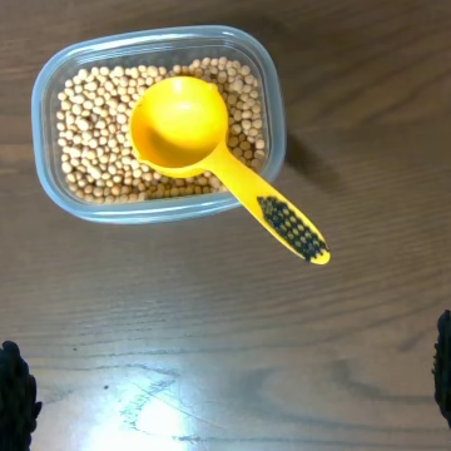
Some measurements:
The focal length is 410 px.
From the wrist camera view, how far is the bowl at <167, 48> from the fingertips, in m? 0.229 m
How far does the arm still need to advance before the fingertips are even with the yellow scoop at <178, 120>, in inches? 7.9 in
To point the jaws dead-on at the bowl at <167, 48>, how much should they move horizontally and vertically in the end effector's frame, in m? 0.035 m to the left, 0.065 m up
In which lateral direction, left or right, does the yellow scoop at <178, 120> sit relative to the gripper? left
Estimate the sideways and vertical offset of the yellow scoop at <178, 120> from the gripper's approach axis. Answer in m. 0.027 m to the left, 0.021 m up
